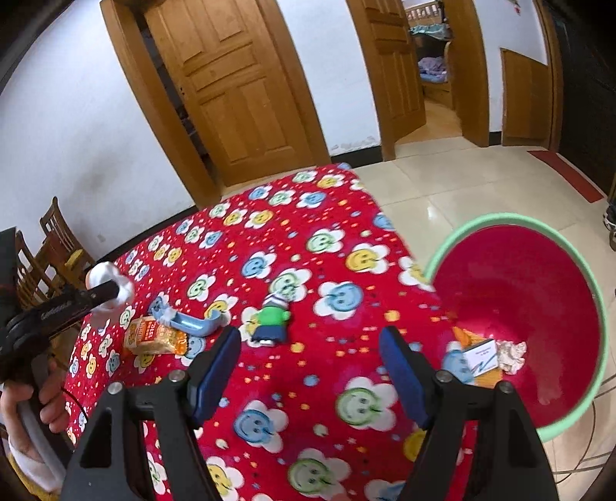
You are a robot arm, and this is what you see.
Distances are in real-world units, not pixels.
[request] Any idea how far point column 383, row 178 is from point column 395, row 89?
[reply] ~86cm
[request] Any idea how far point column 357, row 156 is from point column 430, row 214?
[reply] ~66cm
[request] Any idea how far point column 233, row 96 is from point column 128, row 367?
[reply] ~167cm
